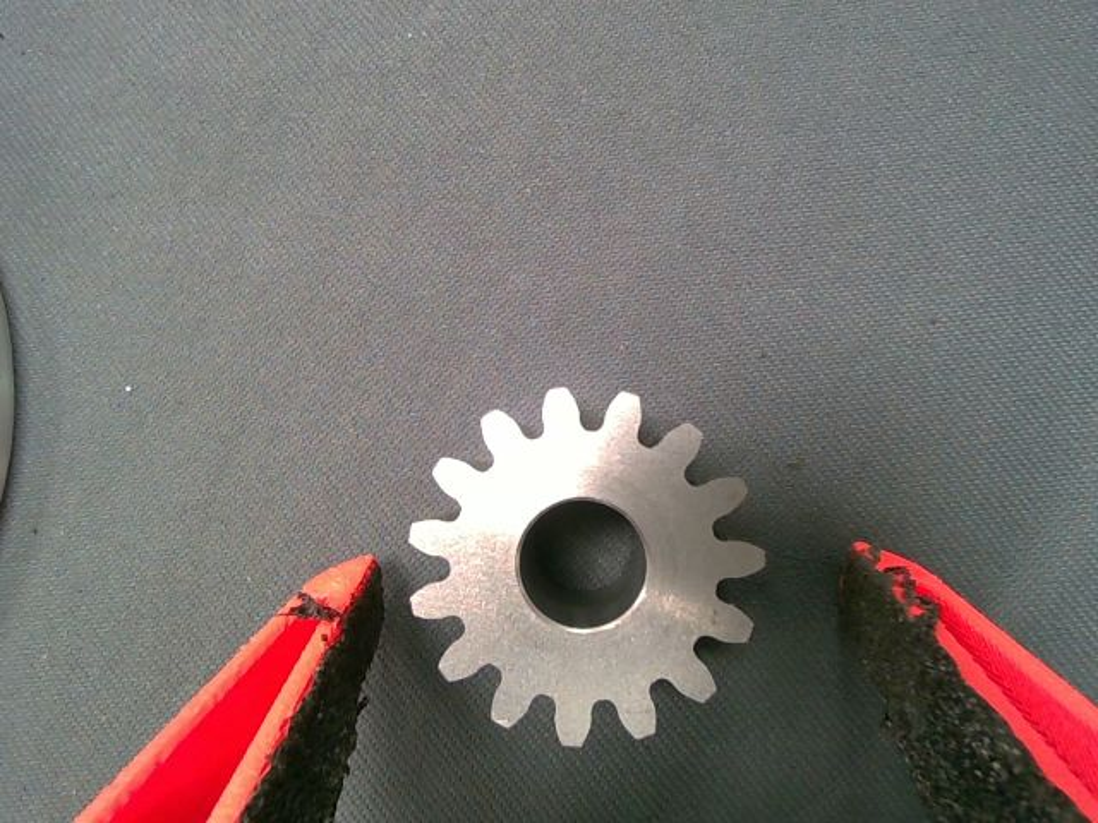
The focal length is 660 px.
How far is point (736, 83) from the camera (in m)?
0.10
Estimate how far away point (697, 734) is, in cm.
9.8
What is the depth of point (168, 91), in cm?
11.0
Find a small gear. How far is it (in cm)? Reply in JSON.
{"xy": [611, 660], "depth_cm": 7.7}
